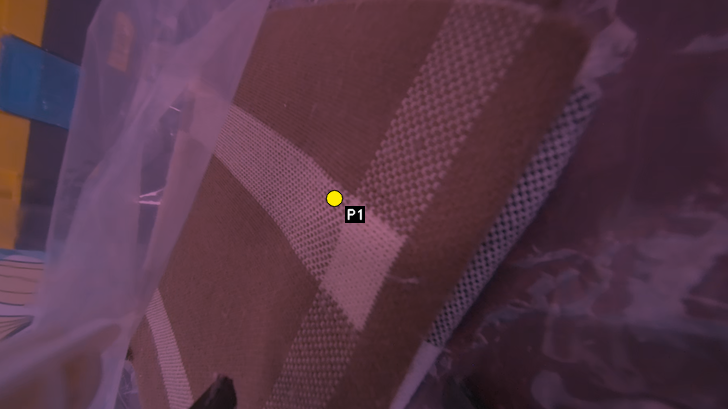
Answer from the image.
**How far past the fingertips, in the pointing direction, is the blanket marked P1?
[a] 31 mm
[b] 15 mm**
a

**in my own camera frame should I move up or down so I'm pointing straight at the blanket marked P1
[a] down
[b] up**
b

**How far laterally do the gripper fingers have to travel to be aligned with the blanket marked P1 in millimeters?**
left 2 mm

